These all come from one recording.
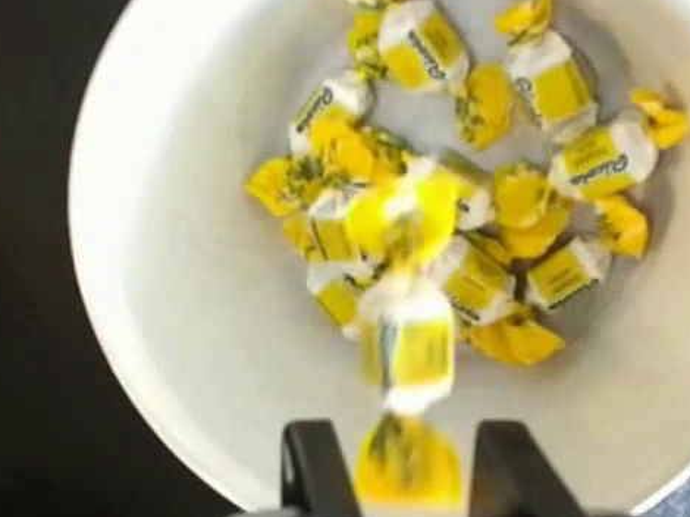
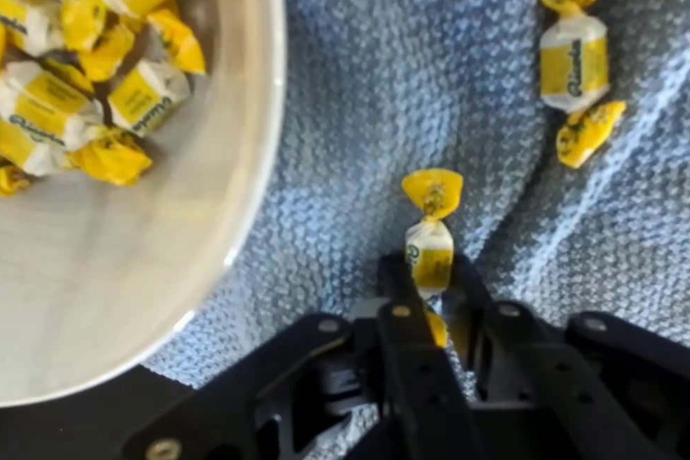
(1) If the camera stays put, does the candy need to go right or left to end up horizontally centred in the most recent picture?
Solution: right
